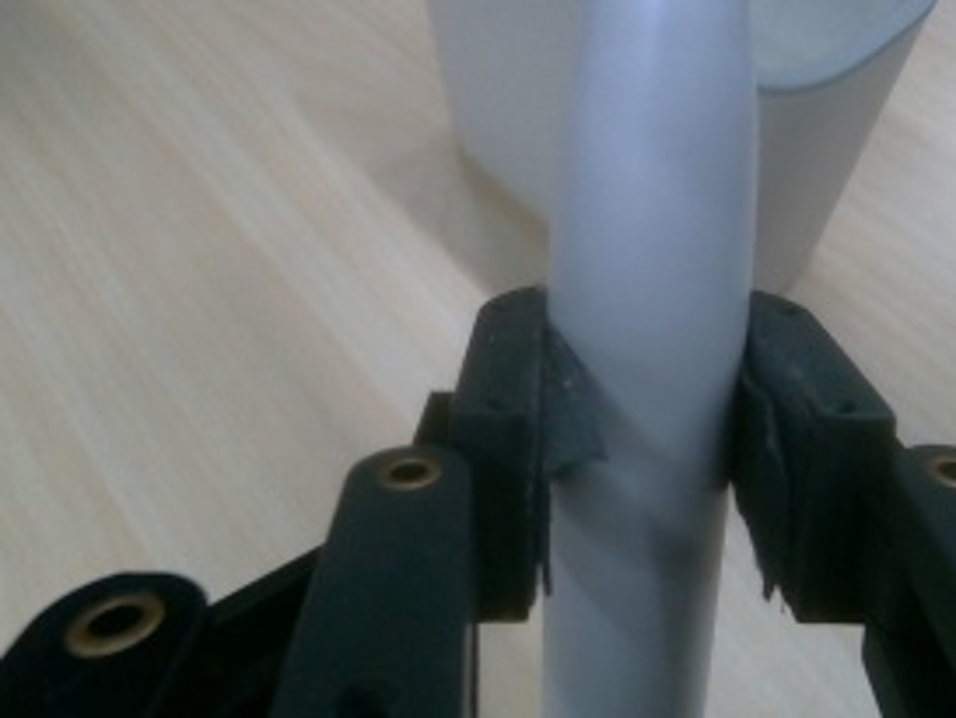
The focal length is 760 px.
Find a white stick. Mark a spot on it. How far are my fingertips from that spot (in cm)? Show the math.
Where the fingertips would meet: at (626, 341), depth ≈ 11.2 cm
White stick: at (649, 299), depth ≈ 8.5 cm
Forward = object depth − fingertip depth = 8.5 − 11.2 = -2.7 cm
Right of the fingertips ≈ 0.0 cm
Down from the fingertips ≈ -0.6 cm
Total distance = √(forward² + right² + down²) = √((-2.7)² + 0.0² + (-0.6)²) = 2.8 cm
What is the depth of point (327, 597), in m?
0.05
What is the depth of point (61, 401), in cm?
24.5
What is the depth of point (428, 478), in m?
0.07
